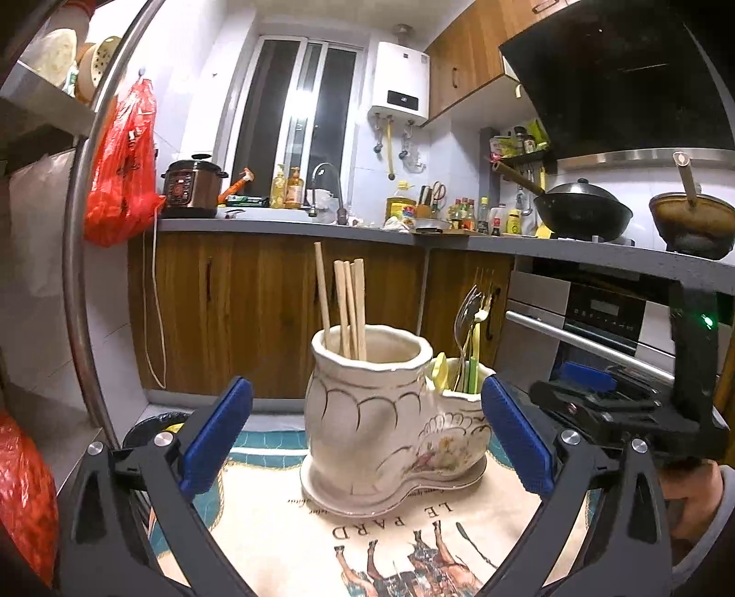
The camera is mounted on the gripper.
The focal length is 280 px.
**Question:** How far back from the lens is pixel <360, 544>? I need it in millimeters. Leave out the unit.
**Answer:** 161

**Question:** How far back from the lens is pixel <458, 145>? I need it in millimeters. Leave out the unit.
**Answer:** 1384

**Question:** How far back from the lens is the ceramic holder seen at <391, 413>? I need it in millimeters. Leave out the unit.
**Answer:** 166

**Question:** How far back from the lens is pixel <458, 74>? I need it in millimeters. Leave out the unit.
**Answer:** 1069

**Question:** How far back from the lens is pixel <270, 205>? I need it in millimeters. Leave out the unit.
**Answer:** 1477

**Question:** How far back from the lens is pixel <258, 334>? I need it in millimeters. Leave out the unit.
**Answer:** 1013

